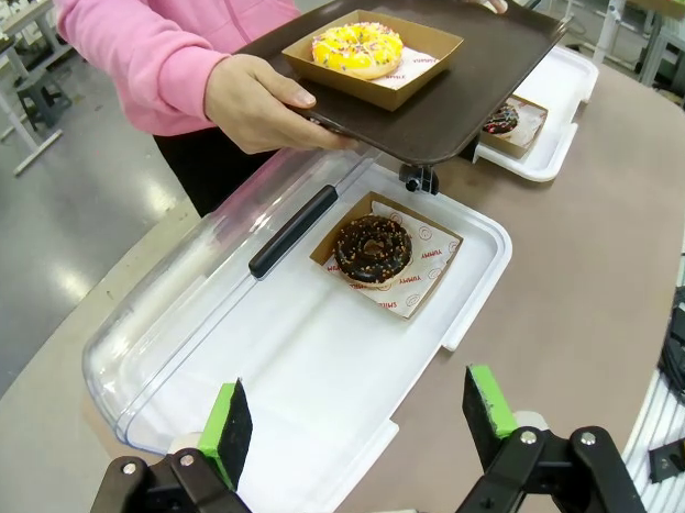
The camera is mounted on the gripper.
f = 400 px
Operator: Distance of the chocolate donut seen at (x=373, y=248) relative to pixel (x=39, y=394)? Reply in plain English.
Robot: About 180 cm.
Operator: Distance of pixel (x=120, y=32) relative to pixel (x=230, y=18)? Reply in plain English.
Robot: About 22 cm.
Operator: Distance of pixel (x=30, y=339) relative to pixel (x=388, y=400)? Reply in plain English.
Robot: About 200 cm.
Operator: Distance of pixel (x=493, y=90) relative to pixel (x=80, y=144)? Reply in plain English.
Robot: About 285 cm.
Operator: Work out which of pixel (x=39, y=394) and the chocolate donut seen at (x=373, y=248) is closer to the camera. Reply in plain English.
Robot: The chocolate donut seen at (x=373, y=248) is in front.
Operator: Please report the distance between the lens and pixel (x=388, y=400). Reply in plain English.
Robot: 40 cm or so.
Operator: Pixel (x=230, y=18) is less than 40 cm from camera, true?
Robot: no
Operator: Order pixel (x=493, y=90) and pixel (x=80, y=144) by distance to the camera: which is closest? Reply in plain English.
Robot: I'd say pixel (x=493, y=90).
